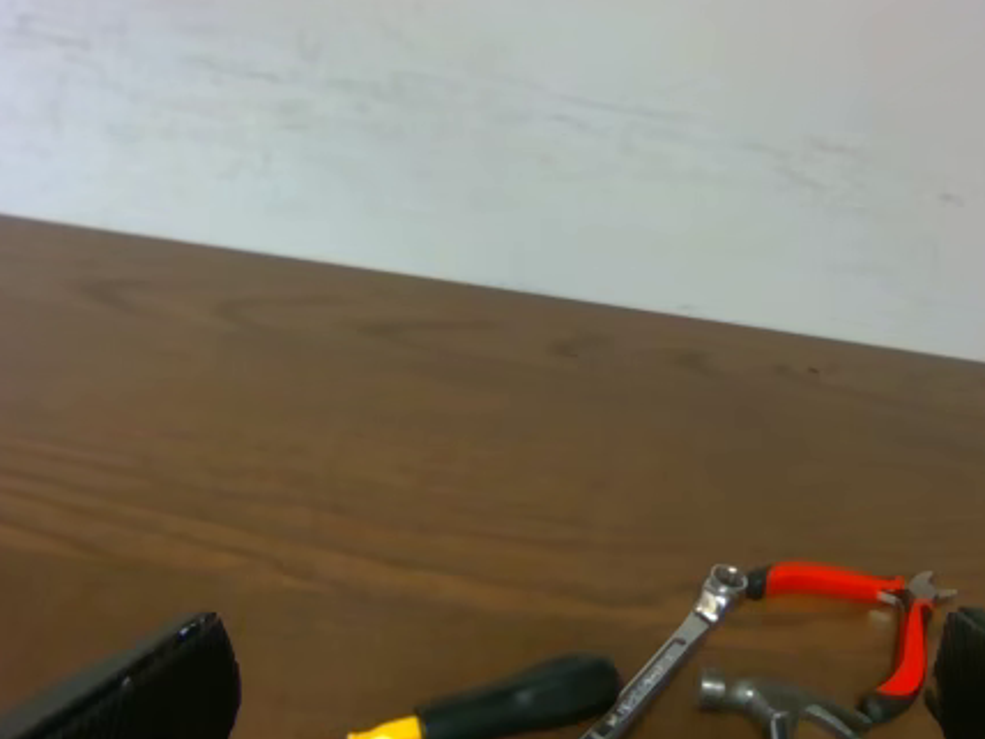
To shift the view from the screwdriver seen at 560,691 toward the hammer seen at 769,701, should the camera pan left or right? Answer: right
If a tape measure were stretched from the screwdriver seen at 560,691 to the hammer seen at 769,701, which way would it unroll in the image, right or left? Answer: right
